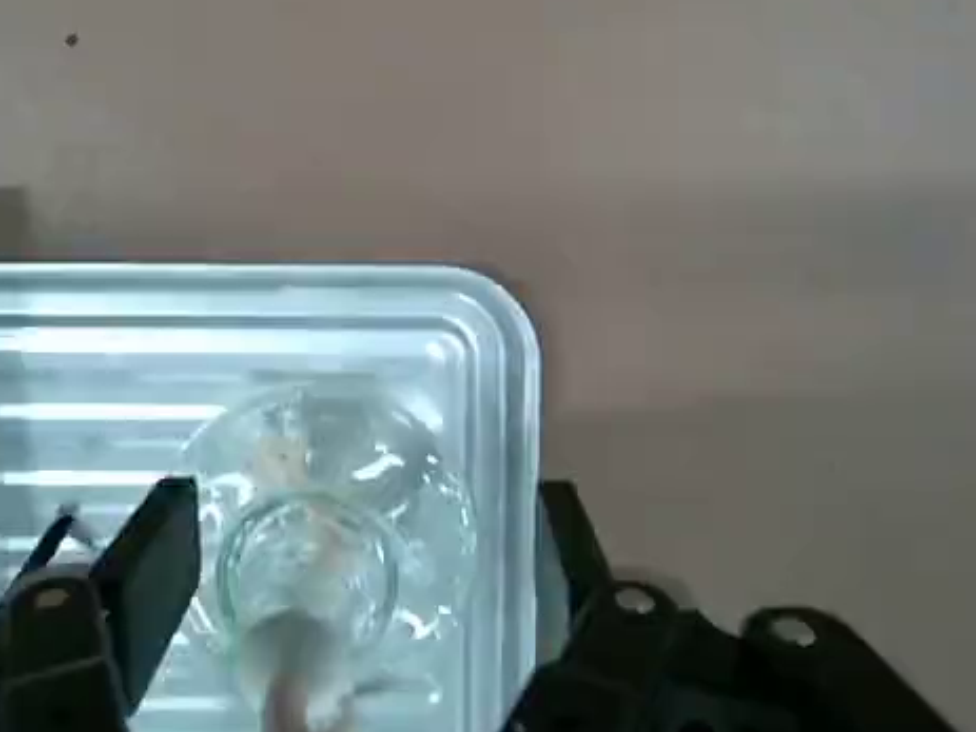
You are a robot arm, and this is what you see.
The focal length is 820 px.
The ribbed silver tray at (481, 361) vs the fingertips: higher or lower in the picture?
Higher.
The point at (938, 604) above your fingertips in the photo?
No.
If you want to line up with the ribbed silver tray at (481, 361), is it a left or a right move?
Right.
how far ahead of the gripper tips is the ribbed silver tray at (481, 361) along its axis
8.1 centimeters.
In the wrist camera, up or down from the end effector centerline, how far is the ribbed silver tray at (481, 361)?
Up: 0.7 centimeters.
